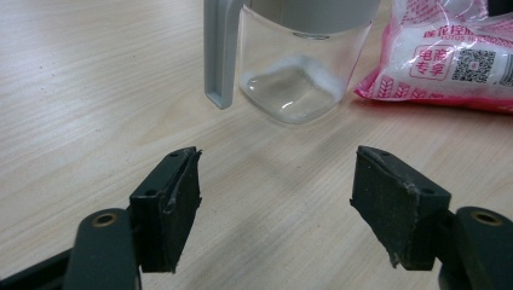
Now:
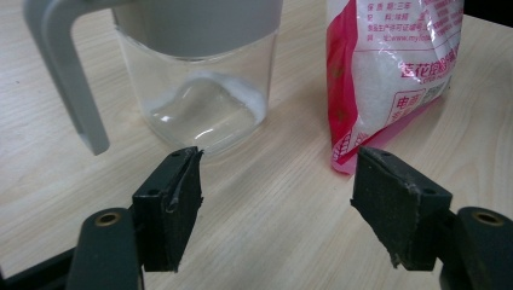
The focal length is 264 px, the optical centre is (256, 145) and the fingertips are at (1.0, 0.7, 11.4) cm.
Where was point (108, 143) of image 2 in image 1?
[231, 100]
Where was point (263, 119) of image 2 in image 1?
[341, 98]
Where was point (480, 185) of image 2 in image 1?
out of view
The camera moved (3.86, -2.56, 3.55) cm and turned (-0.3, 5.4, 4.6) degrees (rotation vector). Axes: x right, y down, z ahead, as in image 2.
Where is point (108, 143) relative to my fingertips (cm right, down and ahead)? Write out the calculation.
In image 1: (231, 100)
Lens distortion: small
Without the rotation = (231, 100) rotated by (0.3, -5.4, -4.6) degrees = (202, 101)
Shift in x = 202 - 108 = 94 px
Pixels from centre = 202 - 256 = -54 px
Depth = (focal length · move right - pixels from centre · move ahead) / shift = (264 · 3.86 - (-54) · 3.55) / 94 = (1019.04 - (-191.7)) / 94 = 1210.74 / 94 = 12.9 cm
Right of the camera = (x - centre x) · depth / focal length = (108 - 256) · 12.9 / 264 = -7.2 cm
Down from the camera = (y - centre y) · depth / focal length = (143 - 145) · 12.9 / 264 = -0.1 cm
Offset = (right, down, depth) - fingertips = (-7.2, -0.1, 12.9) - (1.0, 0.7, 11.4) = (-8.2, -0.8, 1.5) cm
Would closing now pinch that exact spot? no
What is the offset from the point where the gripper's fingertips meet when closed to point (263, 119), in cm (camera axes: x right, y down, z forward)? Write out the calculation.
In image 1: (341, 98)
Lens distortion: small
Without the rotation = (341, 98) rotated by (0.3, -5.4, -4.6) degrees = (310, 92)
Shift in x = 310 - 263 = 47 px
Pixels from centre = 310 - 256 = 54 px
Depth = (focal length · move right - pixels from centre · move ahead) / shift = (264 · 3.86 - 54 · 3.55) / 47 = (1019.04 - 191.7) / 47 = 827.34 / 47 = 17.6 cm
Right of the camera = (x - centre x) · depth / focal length = (263 - 256) · 17.6 / 264 = 0.5 cm
Down from the camera = (y - centre y) · depth / focal length = (119 - 145) · 17.6 / 264 = -1.7 cm
Offset = (right, down, depth) - fingertips = (0.5, -1.7, 17.6) - (1.0, 0.7, 11.4) = (-0.5, -2.4, 6.2) cm
Would closing now pinch that exact spot? no
